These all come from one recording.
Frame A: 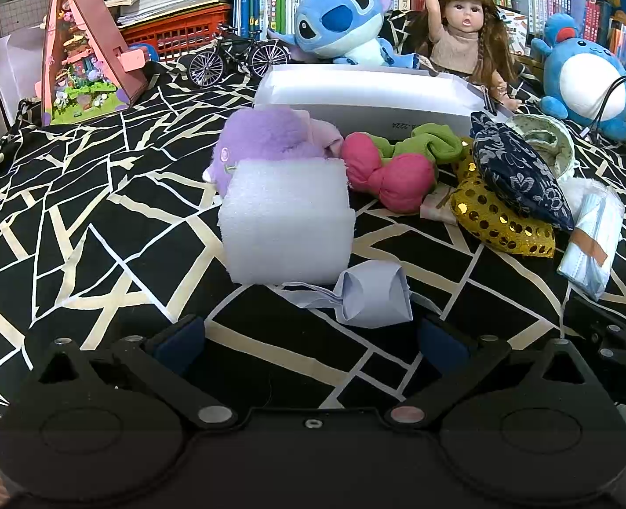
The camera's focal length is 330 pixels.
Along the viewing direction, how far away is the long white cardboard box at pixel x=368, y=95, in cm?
41.0 centimetres
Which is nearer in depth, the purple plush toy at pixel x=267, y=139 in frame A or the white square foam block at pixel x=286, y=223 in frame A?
The white square foam block
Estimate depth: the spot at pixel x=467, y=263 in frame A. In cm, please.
18.8 centimetres
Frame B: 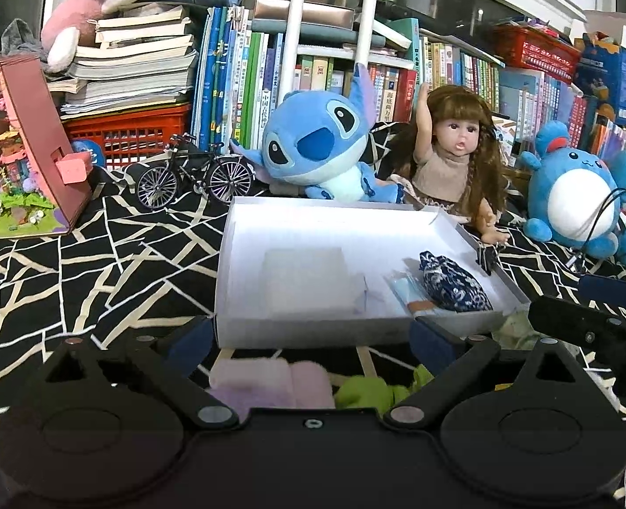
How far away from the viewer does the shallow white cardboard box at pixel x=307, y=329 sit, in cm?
24.3 centimetres
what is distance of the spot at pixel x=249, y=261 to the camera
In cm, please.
34.9 centimetres
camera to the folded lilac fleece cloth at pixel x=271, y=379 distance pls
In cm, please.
17.2 centimetres
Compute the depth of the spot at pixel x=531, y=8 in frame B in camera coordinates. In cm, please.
53.5 centimetres
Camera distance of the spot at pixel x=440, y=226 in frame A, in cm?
21.3 centimetres
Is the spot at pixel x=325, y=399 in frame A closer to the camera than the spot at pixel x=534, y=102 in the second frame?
Yep
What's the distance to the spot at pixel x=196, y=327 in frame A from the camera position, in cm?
13.2 centimetres
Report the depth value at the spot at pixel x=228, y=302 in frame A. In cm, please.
16.7 centimetres
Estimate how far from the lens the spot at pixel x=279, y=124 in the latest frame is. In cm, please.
39.6 centimetres
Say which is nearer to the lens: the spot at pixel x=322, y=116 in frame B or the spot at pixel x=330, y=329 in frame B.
The spot at pixel x=330, y=329 in frame B
